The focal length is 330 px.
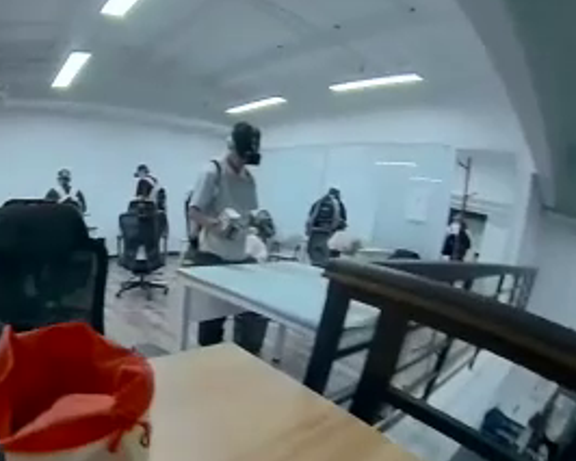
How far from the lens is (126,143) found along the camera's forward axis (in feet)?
17.860

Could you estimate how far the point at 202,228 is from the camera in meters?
2.020

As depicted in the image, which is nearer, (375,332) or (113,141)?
(375,332)

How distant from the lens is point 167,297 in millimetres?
3765

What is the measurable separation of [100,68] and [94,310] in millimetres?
5492

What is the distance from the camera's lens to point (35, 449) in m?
0.124

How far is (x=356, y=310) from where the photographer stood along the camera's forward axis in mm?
1341

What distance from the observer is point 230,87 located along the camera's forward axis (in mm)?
6467

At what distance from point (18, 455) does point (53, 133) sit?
19.410ft

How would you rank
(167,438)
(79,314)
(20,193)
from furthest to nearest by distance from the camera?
(20,193) > (79,314) > (167,438)

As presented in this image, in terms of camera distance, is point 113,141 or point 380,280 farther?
point 113,141

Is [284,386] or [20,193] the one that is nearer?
[284,386]

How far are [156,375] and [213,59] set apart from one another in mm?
5749

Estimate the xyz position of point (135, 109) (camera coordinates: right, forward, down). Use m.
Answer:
(-2.417, 5.463, -2.237)

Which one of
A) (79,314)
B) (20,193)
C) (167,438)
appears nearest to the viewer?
(167,438)

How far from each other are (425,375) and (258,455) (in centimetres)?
159.3

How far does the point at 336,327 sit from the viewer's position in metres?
0.805

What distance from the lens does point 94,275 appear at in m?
0.941

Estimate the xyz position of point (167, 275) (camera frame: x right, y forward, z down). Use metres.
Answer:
(-1.669, 4.491, 0.593)

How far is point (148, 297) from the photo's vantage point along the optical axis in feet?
12.010

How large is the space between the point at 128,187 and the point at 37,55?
254.3 centimetres

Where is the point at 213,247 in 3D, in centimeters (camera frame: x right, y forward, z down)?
(-44.5, 202.8, 9.5)

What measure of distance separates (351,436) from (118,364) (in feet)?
1.498
